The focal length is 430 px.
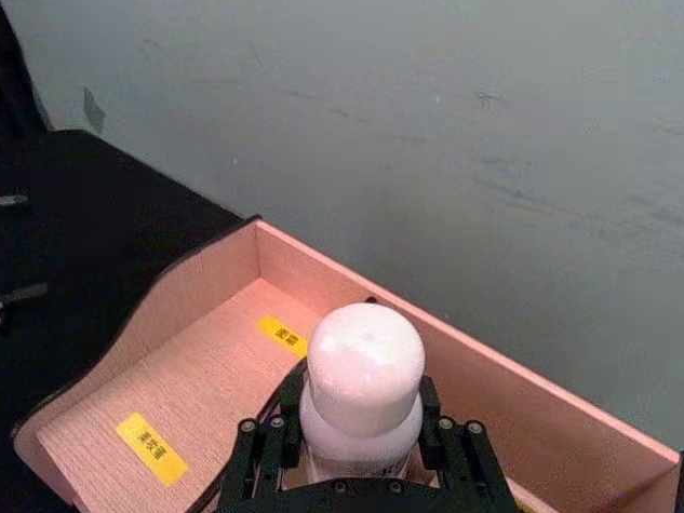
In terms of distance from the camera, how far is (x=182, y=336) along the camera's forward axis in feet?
0.952

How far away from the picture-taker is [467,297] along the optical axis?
0.383m

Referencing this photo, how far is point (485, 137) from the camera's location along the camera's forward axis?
0.297 metres

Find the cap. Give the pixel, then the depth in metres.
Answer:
(363, 359), 0.115 metres

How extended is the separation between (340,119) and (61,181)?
0.449m

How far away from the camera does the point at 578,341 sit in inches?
13.14

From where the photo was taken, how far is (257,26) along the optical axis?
1.225 feet

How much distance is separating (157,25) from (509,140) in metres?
0.400

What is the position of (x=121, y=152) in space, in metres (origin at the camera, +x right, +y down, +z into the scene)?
(-0.346, -0.163, 0.661)

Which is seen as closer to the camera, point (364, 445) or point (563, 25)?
point (364, 445)

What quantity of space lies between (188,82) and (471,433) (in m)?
0.477

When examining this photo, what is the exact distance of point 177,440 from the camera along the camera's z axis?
235mm

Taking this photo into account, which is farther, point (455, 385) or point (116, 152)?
point (116, 152)

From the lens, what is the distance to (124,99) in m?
0.590

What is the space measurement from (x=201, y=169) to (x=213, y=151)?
0.048 metres

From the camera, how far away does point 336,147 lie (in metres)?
0.389

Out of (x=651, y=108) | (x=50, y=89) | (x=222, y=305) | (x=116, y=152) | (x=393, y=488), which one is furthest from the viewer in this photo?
(x=50, y=89)

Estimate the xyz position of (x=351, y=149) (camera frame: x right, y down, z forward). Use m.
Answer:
(0.009, -0.095, 0.378)
